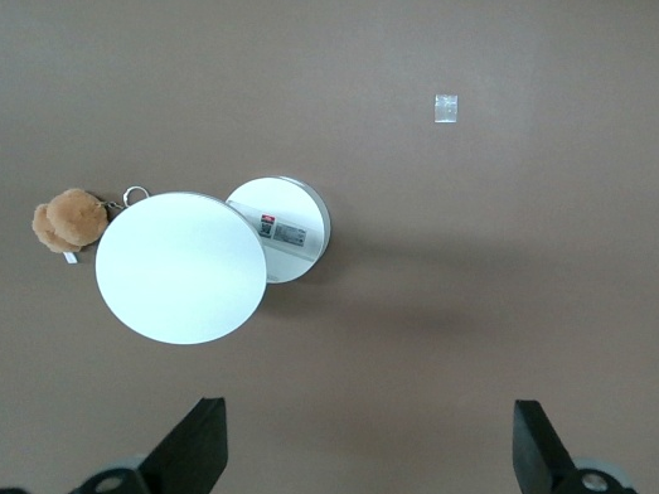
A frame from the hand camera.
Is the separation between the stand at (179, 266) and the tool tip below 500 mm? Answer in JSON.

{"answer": true}

